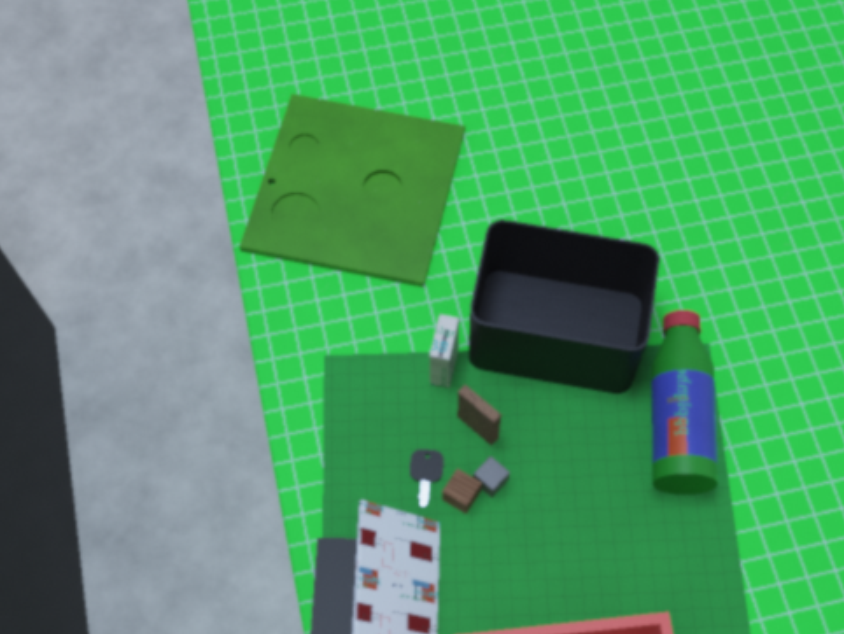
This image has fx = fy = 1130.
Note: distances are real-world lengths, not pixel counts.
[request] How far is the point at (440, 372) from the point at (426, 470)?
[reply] ~7.8 centimetres
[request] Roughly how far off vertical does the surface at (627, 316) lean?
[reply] ~90°
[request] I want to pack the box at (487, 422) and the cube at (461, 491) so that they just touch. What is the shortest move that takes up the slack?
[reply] ~3.7 centimetres
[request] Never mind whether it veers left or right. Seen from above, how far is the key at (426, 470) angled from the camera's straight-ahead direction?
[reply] ~8°
